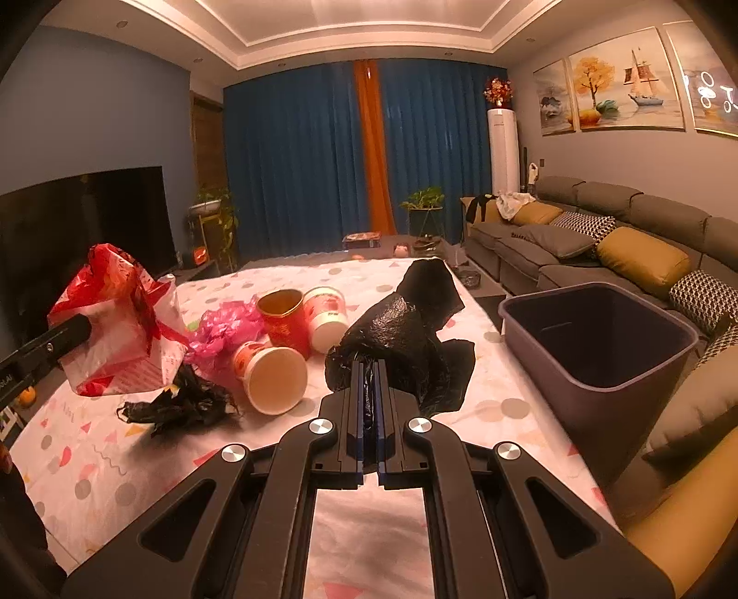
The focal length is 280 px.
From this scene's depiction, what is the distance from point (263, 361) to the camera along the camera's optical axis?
0.256m

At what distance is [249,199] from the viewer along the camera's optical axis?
3120mm

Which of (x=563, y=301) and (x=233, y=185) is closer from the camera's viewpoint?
(x=563, y=301)

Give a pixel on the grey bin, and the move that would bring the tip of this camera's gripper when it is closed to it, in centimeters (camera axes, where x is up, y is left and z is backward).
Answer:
(595,341), offset (-2.7, -36.4, -21.5)

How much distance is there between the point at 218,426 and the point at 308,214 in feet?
10.579

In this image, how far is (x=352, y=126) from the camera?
281.2 cm

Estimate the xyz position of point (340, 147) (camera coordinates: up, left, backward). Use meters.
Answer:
(1.763, 0.305, -2.910)

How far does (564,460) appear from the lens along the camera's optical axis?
0.556 ft

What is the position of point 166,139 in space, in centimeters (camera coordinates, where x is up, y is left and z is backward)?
(139.9, 172.8, -170.8)

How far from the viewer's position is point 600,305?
0.339 meters

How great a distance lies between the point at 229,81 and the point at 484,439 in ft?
12.962

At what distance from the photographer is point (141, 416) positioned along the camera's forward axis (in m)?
0.212

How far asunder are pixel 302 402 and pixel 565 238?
6.158ft

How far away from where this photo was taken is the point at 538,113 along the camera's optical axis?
2.147 meters

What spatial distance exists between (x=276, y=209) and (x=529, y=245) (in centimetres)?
274.4

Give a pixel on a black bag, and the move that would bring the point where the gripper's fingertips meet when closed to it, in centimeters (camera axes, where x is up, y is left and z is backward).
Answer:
(401, 332), offset (2.2, -1.6, -0.6)

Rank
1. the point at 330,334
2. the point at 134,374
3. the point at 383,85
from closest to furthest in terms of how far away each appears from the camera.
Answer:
the point at 134,374, the point at 330,334, the point at 383,85

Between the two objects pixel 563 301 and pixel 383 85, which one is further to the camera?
pixel 383 85

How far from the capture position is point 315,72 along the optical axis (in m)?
2.529
